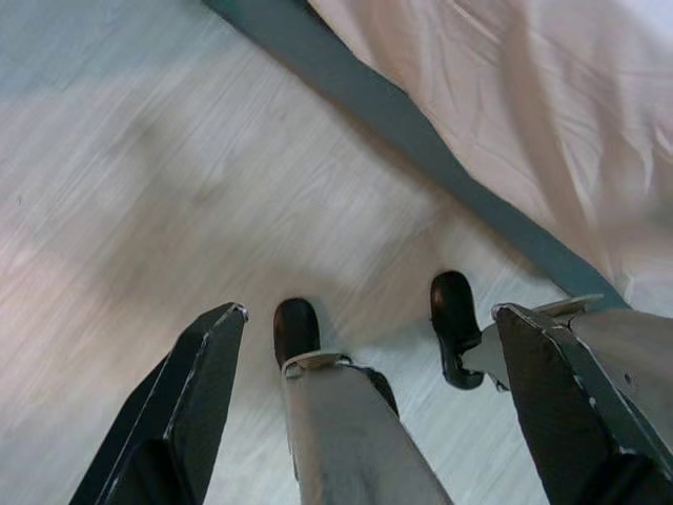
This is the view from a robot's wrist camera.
Input: For this image, determine the depth of the surface at column 516, row 188. Answer in metres.
Output: 0.417 meters
Input: how far the light wooden floor near column 136, row 167 from the surface at column 42, row 79
Answer in metres.
Output: 0.193 meters
Input: Estimate depth: the surface at column 320, row 221. Answer in metres.
Output: 0.677 meters
Input: How far back from the lens is the light wooden floor near column 136, row 167, in metres?
Output: 0.652 meters
Input: distance from camera to the surface at column 17, row 64, in metres?
Output: 0.645 meters
Input: what is distance of the surface at column 630, row 203 to the camera
Answer in metres.
Output: 0.350 meters
Input: what is distance between the surface at column 17, row 64 and the surface at column 320, row 221
Answer in metres.
Output: 0.512 meters
